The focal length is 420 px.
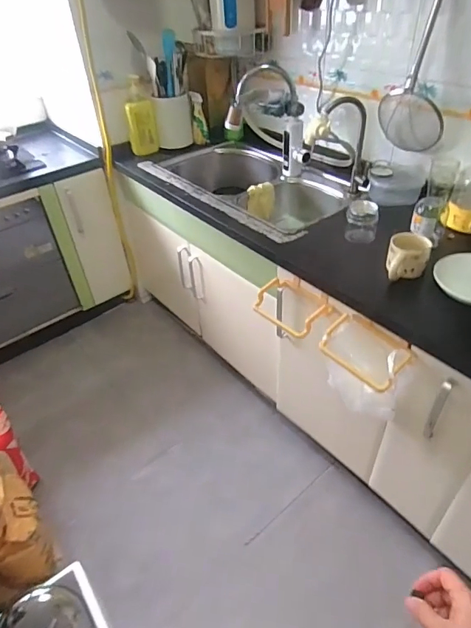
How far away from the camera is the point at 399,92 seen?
124.3 cm

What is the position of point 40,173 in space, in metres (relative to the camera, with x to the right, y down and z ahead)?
(-0.756, -0.544, 1.642)

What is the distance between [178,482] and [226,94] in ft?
5.09

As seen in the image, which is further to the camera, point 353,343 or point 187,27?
point 187,27

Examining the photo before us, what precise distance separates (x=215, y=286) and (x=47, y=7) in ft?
4.72

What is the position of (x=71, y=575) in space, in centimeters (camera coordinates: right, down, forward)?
(-42.1, 67.1, 108.6)

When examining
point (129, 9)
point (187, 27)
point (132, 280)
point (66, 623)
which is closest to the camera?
point (66, 623)

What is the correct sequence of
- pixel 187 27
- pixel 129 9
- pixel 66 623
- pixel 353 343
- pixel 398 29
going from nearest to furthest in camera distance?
pixel 353 343 → pixel 66 623 → pixel 398 29 → pixel 129 9 → pixel 187 27

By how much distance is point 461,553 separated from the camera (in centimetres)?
110.8

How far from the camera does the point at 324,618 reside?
3.807ft

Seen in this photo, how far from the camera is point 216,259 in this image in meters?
1.53

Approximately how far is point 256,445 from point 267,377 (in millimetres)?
284

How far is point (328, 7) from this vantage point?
4.422ft

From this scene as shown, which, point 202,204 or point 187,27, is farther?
point 187,27

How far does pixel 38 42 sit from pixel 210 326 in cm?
148.3

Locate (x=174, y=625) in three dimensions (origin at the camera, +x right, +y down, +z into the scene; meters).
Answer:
(-0.166, 0.846, 1.148)

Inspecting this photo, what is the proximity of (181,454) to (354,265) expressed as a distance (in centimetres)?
93.5

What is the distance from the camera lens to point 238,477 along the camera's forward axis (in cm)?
148.8

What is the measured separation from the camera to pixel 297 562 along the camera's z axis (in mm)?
1270

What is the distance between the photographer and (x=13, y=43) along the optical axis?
6.020ft

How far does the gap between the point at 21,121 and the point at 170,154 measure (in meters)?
0.84

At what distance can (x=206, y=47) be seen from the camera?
5.184 feet

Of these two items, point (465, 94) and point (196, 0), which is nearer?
point (465, 94)
